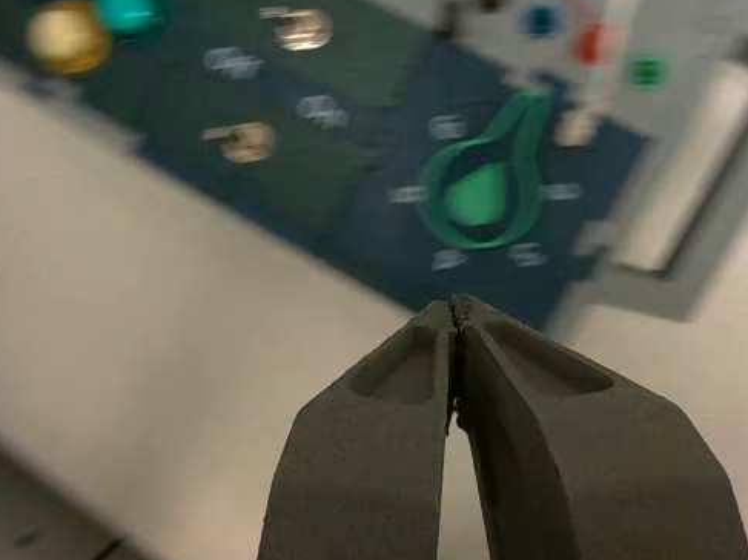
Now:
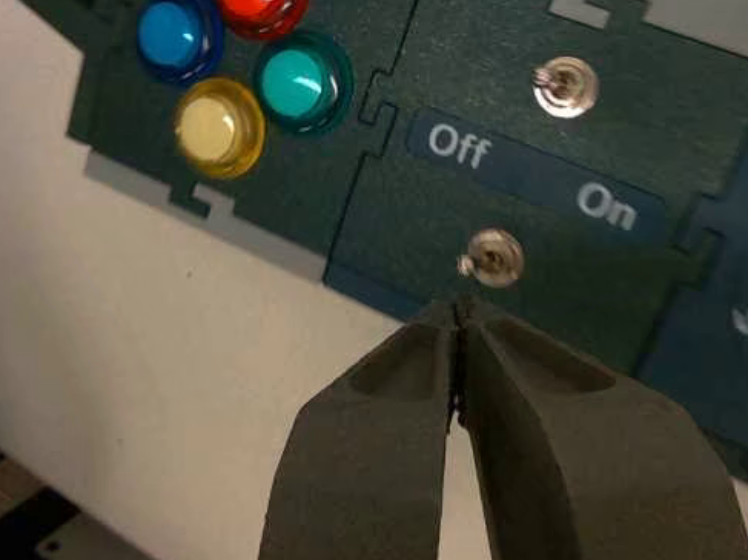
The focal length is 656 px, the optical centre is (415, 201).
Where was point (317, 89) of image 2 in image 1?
[144, 14]
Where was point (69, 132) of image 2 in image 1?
out of view
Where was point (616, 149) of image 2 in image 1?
[334, 73]
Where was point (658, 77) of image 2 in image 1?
[361, 29]
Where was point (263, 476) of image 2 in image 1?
[91, 347]
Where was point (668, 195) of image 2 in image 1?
[362, 107]
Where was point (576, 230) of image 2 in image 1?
[304, 125]
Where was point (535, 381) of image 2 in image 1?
on the gripper
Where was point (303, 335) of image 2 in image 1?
[135, 228]
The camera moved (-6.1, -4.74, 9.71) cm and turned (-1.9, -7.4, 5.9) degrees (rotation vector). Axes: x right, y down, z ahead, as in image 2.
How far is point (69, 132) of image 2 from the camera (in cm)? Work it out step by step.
In image 1: out of view, so can't triangulate
Depth: about 23.3 cm
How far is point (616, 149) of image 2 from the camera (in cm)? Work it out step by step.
In image 1: (334, 73)
Lens distortion: small
With the camera's turn undone = (334, 73) rotated by (1.9, 7.4, -5.9) degrees = (405, 56)
Shift in x = 405 - 616 = -211 px
Pixels from centre = 405 - 415 = -10 px
Depth = (focal length * move right - pixels from centre * move ahead) / shift = (656 * (-6.1) - (-10) * 9.71) / (-211) = (-4001.6 - (-97.1)) / (-211) = -3904.5 / (-211) = 18.5 cm
